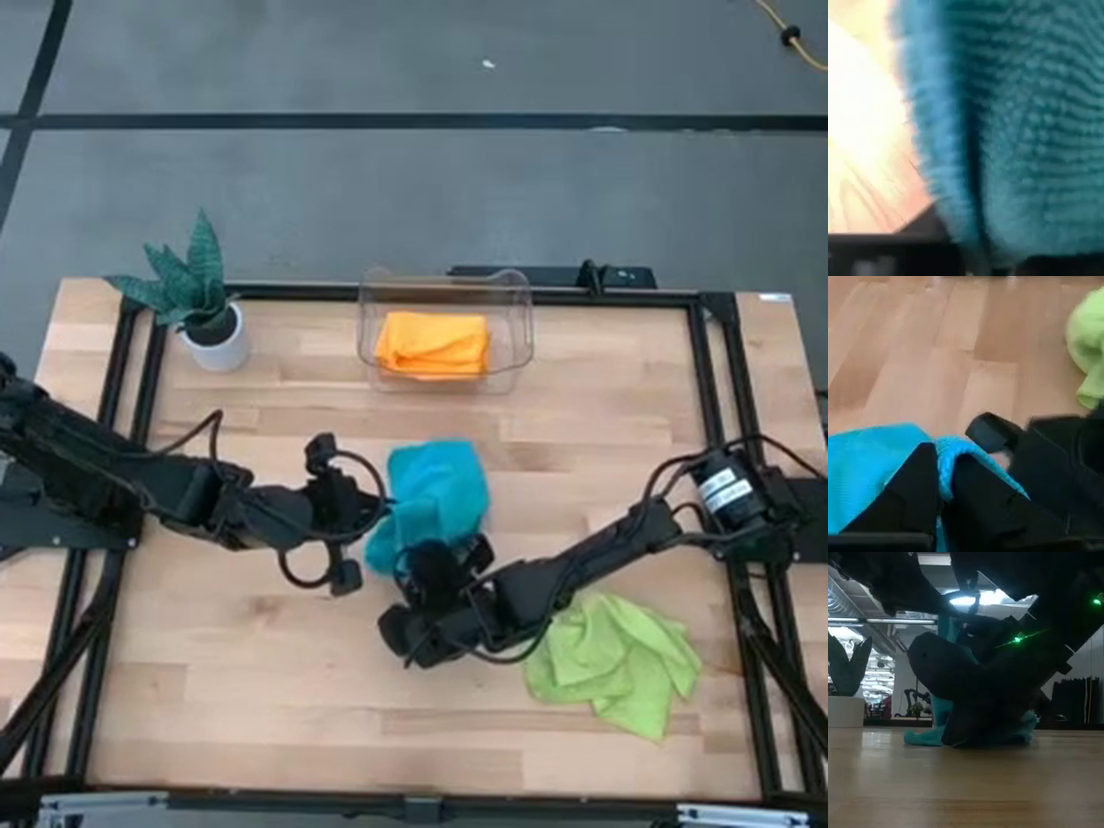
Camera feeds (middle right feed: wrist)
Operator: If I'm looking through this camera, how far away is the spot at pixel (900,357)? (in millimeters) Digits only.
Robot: 408
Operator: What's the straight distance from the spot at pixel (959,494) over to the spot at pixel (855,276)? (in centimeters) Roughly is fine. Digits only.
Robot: 53
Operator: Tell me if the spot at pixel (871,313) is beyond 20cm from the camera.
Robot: yes
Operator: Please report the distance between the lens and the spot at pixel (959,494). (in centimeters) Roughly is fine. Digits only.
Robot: 8
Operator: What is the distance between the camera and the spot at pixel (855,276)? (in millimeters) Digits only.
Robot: 537
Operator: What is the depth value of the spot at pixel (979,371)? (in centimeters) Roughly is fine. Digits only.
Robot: 39
